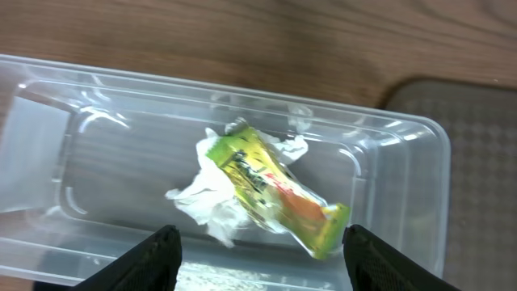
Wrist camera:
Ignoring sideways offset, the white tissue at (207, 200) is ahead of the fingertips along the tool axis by 0.120 metres.
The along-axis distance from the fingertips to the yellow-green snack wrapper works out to 0.101 metres.
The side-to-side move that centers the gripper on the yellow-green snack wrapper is 0.017 metres to the right.
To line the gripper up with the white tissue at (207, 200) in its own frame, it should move 0.047 metres to the left and 0.076 metres down.
